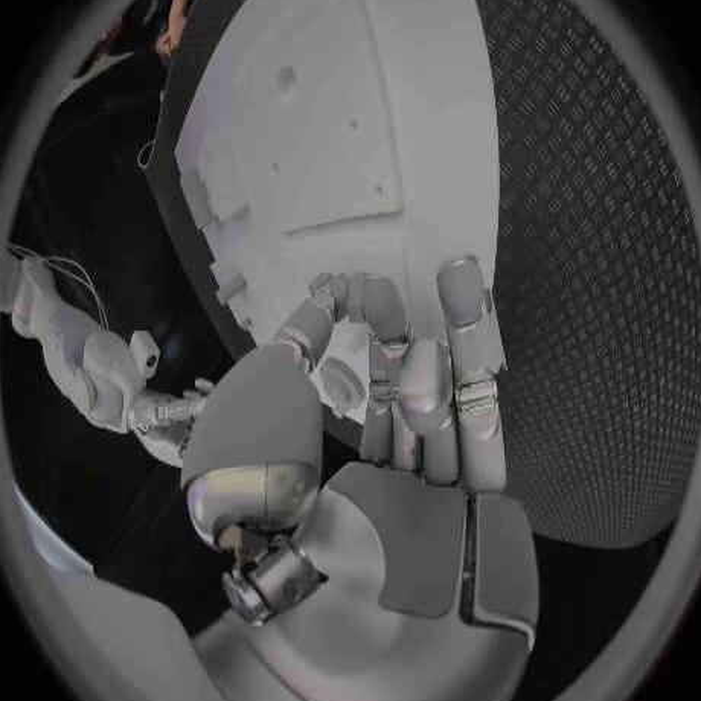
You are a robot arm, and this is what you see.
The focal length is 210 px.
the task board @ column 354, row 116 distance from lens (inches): 3.3
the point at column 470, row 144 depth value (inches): 2.8
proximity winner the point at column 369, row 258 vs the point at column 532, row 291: point at column 532, row 291
